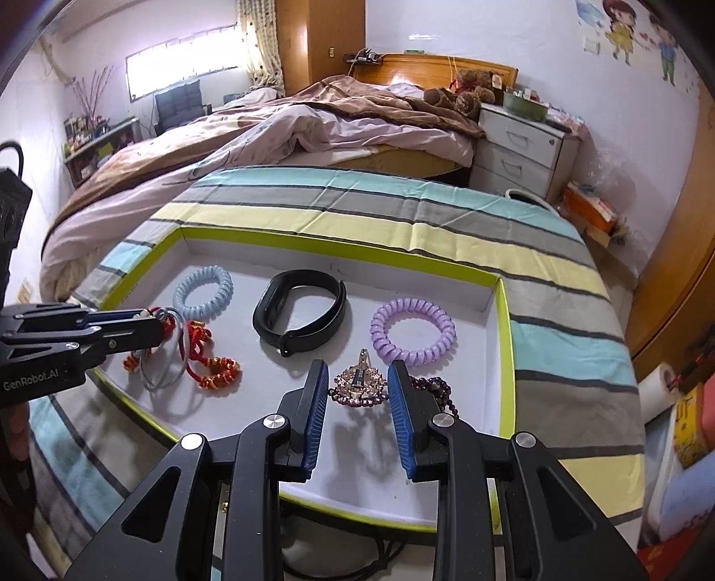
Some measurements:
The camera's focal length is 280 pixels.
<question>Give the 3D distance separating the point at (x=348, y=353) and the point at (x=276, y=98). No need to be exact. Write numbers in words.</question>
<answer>one hundred eleven inches</answer>
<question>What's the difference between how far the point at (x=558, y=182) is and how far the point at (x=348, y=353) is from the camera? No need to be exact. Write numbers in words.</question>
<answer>twenty-eight inches</answer>
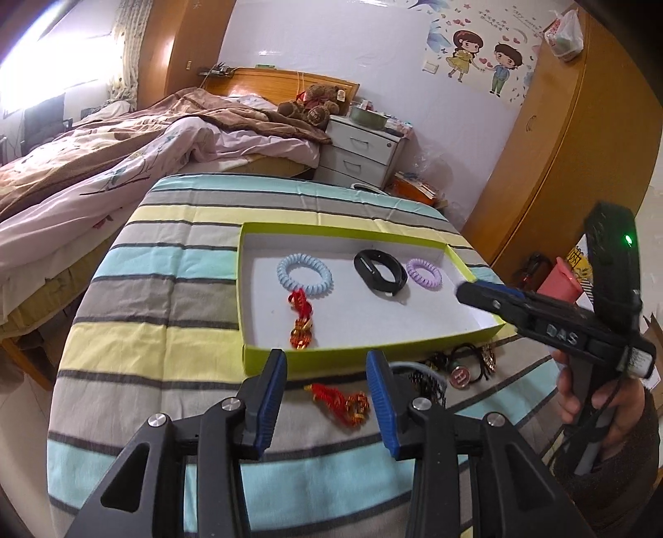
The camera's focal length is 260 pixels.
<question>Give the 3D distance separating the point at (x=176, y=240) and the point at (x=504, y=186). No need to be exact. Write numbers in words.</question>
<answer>fifty-seven inches</answer>
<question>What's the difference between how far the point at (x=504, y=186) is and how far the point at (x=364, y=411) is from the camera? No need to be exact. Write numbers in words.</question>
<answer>thirty-four inches</answer>
